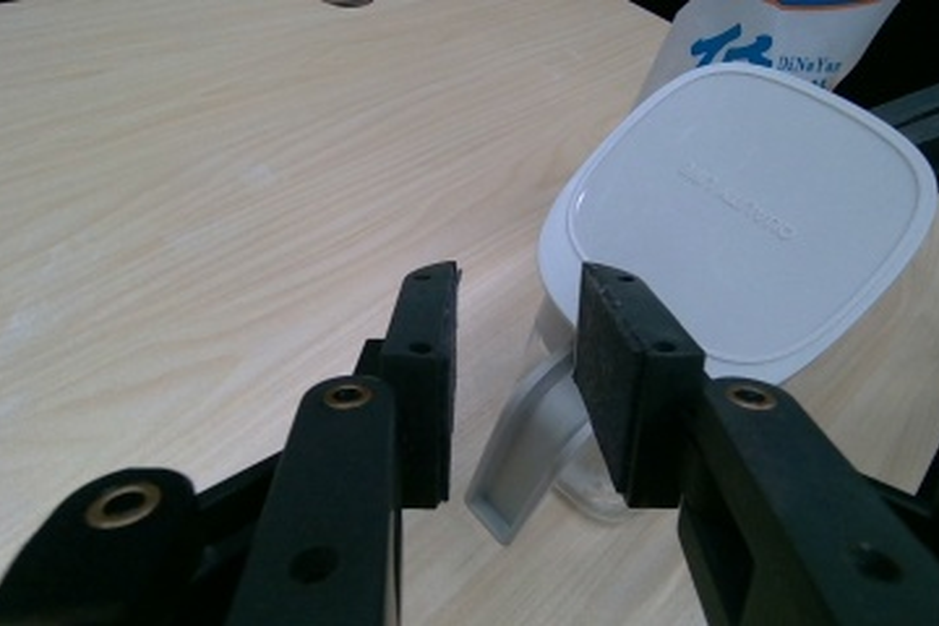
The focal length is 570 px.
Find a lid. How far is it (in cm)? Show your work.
Location: (752, 194)
Edges: (592, 154), (877, 296)
Size in the image = √((877 − 592)² + (296 − 154)²) = 318 px
Real size ≈ 8.4 cm
Distance = focal length × real size ÷ size in the image = 570 × 8.4 ÷ 318 = 15.1 cm
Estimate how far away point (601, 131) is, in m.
0.40
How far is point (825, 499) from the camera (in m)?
0.06
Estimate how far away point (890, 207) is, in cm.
14.0
